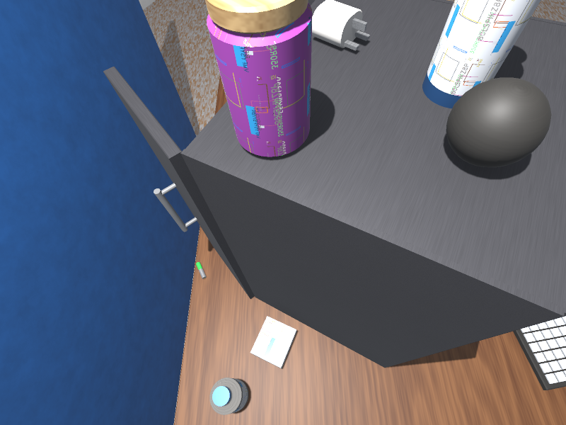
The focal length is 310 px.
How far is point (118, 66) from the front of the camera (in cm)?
109.1

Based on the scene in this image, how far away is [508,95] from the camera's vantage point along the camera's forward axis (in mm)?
212

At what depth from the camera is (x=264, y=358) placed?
643 mm

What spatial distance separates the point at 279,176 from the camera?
0.270m

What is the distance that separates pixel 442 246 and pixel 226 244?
0.317 m

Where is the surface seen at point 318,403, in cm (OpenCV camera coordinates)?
(7.2, 38.2, 62.3)

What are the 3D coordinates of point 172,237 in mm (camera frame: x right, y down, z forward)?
(-533, 122, 1505)

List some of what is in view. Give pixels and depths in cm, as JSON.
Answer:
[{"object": "bottle", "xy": [228, 396], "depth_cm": 53.2}, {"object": "box", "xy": [274, 342], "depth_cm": 65.8}, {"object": "ball", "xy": [498, 122], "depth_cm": 21.4}, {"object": "charger", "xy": [339, 24], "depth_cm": 33.0}]

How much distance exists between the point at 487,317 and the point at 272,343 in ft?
1.588

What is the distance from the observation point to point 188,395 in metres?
0.643

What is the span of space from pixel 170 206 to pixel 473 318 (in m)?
0.464

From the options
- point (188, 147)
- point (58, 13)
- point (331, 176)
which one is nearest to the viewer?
point (331, 176)

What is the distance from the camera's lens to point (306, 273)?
39.3 cm

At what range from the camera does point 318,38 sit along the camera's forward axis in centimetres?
36.7

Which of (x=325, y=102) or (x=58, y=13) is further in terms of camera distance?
(x=58, y=13)

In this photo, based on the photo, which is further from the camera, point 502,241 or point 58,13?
point 58,13

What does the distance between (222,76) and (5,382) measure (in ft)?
2.593

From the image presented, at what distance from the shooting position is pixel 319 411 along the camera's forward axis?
615 millimetres
